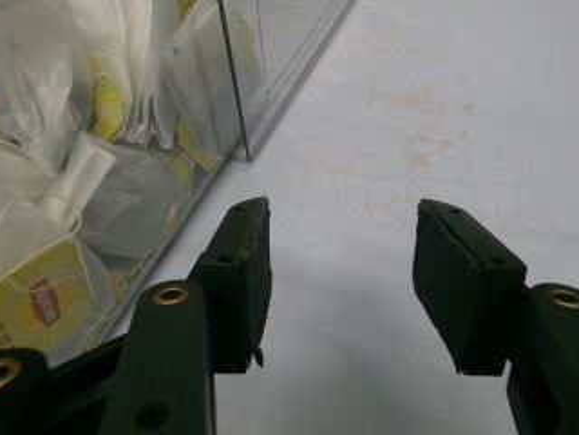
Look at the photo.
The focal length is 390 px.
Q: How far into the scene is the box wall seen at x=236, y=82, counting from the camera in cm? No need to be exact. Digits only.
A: 15
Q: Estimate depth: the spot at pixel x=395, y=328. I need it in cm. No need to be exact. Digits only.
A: 13
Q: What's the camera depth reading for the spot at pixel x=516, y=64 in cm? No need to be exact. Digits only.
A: 22
